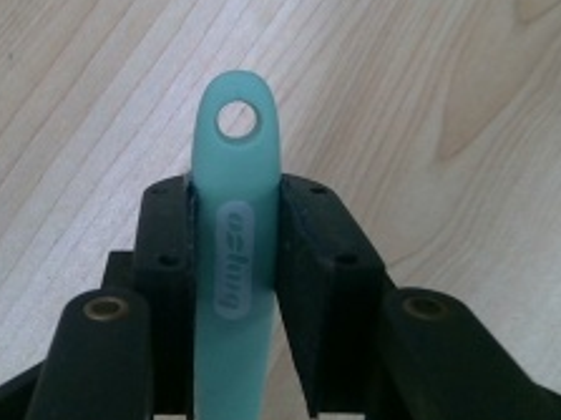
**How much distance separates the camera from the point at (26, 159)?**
Approximately 17.9 centimeters.

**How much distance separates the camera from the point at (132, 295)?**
Approximately 7.3 centimeters.

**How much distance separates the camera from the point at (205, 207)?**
Approximately 10.7 centimeters.

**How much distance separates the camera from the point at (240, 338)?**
Approximately 12.2 centimeters.

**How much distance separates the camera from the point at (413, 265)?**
Approximately 19.5 centimeters.

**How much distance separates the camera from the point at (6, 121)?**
Approximately 17.9 centimeters.

